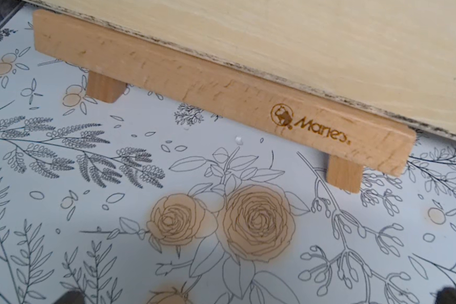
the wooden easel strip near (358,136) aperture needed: 2.2 centimeters.
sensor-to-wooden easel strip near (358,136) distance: 15.4 centimeters.
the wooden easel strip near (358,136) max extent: 18.9 centimeters.
